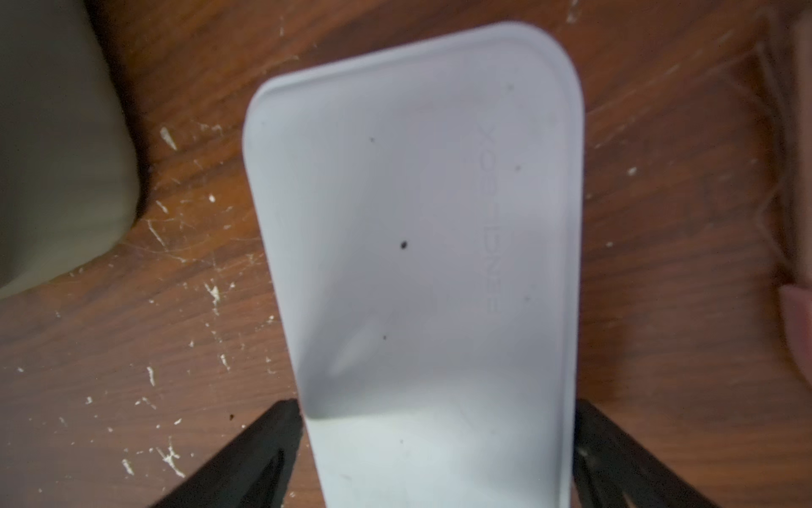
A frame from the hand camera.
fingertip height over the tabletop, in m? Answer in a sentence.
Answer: The tips are 0.023m up.
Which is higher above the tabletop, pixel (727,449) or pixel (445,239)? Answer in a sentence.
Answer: It's pixel (445,239).
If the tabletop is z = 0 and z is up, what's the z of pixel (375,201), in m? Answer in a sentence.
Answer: Its height is 0.030m.
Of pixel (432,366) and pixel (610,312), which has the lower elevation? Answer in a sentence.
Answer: Pixel (610,312) is lower.
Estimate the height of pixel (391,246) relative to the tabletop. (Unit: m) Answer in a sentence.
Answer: It's 0.030m up.
